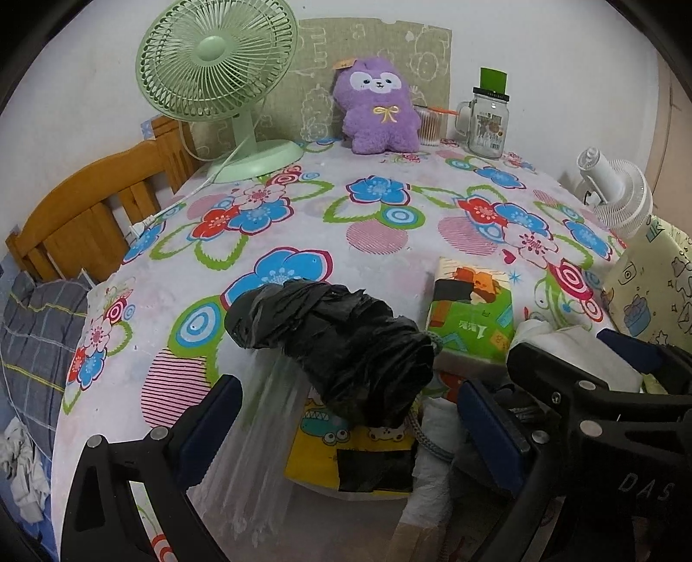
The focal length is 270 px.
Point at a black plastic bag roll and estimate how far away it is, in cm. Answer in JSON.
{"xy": [366, 359], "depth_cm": 8.9}
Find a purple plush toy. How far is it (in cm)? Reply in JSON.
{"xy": [383, 119], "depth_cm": 35.2}
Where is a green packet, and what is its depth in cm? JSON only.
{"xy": [472, 317], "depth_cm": 13.2}
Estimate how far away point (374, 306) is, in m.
0.100
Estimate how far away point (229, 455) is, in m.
0.111
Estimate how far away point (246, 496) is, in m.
0.096
